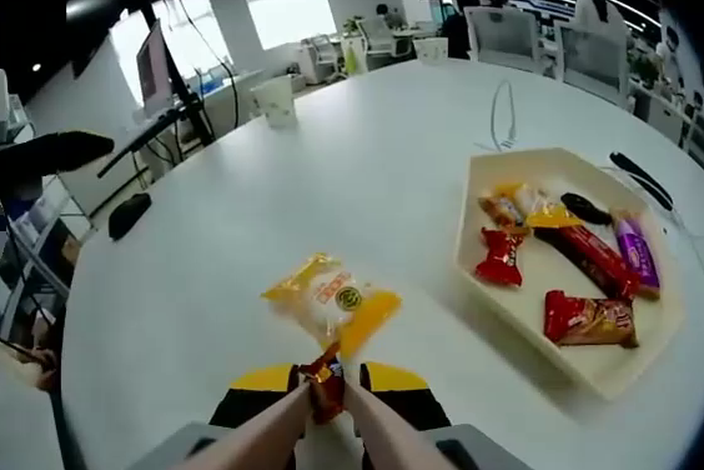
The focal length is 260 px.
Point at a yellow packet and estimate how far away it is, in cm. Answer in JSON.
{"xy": [341, 308], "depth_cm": 14.0}
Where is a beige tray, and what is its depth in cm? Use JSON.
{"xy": [493, 169], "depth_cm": 18.0}
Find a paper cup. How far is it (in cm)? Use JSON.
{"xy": [273, 94], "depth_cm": 39.0}
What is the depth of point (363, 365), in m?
0.101
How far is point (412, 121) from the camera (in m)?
0.324
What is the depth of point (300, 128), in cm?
40.0
